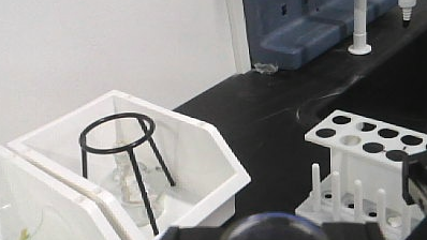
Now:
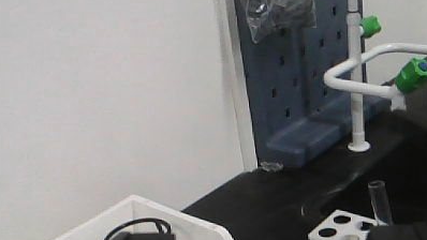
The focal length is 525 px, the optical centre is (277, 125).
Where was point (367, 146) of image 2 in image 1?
[369, 49]
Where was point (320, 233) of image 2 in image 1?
[317, 133]
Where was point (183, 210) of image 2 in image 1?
[170, 109]
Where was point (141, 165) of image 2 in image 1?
[122, 60]
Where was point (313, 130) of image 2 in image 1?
[312, 30]
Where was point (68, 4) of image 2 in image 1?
out of view
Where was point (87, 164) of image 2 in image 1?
[61, 55]
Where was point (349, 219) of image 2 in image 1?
[349, 119]
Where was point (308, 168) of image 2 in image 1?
[305, 70]
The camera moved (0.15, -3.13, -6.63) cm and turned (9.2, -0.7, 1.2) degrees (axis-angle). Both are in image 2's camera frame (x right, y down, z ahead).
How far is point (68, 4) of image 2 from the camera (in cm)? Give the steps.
In image 1: out of view, so can't triangulate
Estimated depth ≈ 71.4 cm
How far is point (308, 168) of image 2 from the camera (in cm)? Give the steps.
In image 1: (305, 70)
Lens distortion: small
Corrected for the turn = (305, 70) rotated by (-9.2, 0.7, -1.2) degrees = (311, 154)
Parallax in y = 154 - 168 = -14 px
Pixels from centre = 154 - 125 = 29 px
Depth = (focal length × move down - pixels from centre × move ahead) / parallax = (525 × (-3.13) - 29 × (-6.63)) / (-14) = (-1643.25 - (-192.27)) / (-14) = -1450.98 / (-14) = 103.6 cm
